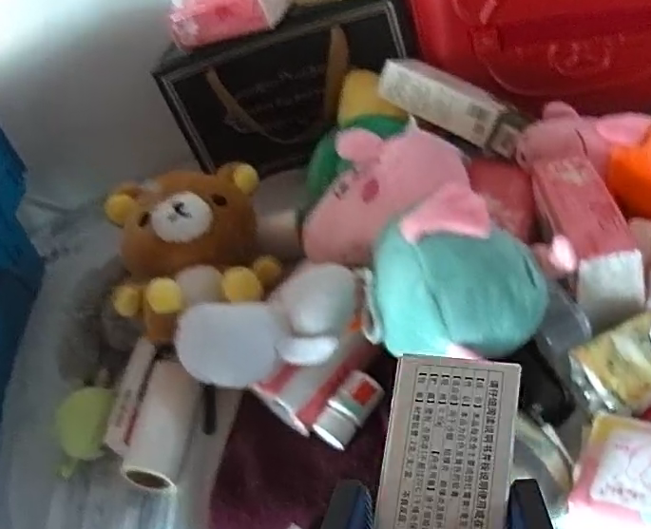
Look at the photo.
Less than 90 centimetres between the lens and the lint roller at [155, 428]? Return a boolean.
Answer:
true
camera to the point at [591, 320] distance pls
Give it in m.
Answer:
I'd say 0.358 metres.
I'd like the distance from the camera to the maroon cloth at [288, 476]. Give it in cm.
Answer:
Close to 38.4 centimetres.
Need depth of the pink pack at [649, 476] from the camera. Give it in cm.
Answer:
Maybe 26.5 centimetres.
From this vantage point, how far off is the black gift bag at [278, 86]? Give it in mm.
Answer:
610 millimetres, roughly.
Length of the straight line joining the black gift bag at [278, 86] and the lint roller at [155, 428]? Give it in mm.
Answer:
Close to 369 millimetres.
